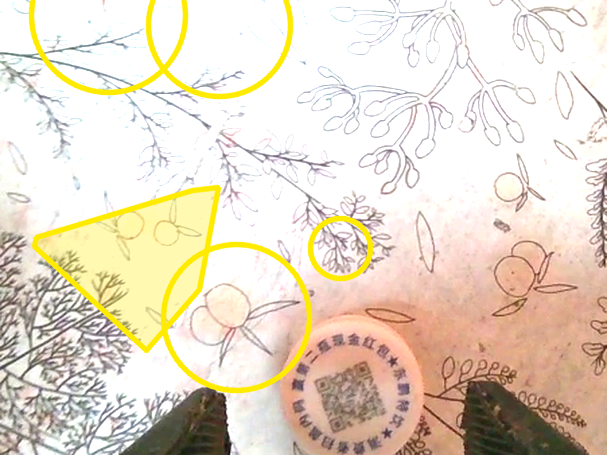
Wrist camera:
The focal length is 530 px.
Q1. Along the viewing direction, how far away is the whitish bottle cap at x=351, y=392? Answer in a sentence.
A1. That's 10.4 cm.

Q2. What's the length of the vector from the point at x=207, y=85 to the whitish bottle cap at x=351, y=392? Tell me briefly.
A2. Somewhere around 7.9 cm.

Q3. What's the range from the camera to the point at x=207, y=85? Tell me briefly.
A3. 12.8 cm.

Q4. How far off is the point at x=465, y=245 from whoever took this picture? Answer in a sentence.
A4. The depth is 11.8 cm.

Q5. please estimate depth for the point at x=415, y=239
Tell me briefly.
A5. Somewhere near 11.9 cm.

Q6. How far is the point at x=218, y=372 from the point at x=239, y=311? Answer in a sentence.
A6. That's roughly 1.4 cm.

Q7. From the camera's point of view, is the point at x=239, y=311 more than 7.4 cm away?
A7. Yes.

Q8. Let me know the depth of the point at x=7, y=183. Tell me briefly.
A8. Close to 13.0 cm.

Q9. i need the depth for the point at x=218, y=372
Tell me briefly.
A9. Looks like 12.0 cm.

